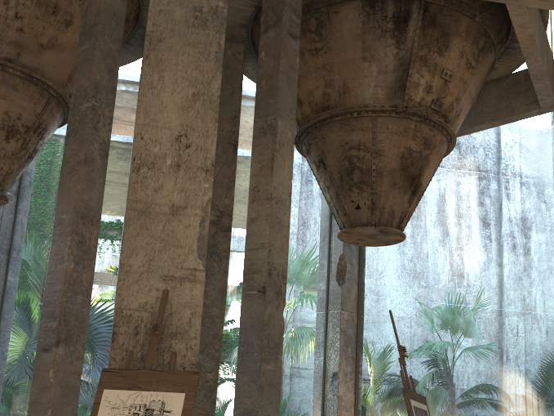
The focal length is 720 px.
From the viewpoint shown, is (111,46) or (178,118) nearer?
(178,118)

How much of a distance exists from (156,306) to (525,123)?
27919 mm

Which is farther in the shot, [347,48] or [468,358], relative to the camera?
[468,358]

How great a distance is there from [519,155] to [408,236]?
1131 centimetres

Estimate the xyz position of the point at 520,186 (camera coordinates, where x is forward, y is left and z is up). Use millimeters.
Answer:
(54606, -18049, 1506)

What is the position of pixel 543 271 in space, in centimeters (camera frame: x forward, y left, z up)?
(5341, -1954, -472)

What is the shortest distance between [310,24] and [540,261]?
163 feet

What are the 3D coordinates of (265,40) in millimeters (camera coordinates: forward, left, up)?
(7691, 126, 1745)

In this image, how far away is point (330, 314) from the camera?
36.3ft

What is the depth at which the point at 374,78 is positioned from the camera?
8.27 m

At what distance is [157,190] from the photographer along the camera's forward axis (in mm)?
5334

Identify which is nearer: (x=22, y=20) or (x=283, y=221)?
(x=283, y=221)

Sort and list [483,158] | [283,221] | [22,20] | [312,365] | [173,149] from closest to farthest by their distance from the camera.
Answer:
[173,149] → [283,221] → [22,20] → [312,365] → [483,158]

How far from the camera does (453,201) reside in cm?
5307

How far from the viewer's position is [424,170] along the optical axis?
8.64 metres

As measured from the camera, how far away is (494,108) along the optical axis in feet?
33.8

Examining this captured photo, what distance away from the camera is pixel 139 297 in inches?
199

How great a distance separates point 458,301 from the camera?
163 feet

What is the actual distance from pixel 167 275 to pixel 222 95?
4836mm

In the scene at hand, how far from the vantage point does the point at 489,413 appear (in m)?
50.6

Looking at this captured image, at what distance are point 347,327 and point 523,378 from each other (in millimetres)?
44896

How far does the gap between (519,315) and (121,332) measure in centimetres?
5166

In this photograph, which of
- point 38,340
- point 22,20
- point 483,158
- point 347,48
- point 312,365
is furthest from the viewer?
point 483,158
